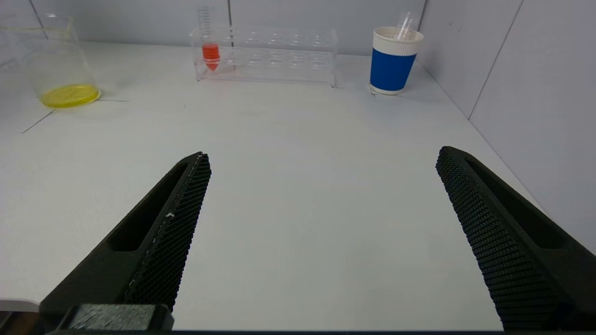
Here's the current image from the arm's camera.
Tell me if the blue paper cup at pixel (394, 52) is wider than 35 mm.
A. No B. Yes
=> B
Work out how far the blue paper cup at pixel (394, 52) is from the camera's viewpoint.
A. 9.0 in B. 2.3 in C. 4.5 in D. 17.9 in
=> D
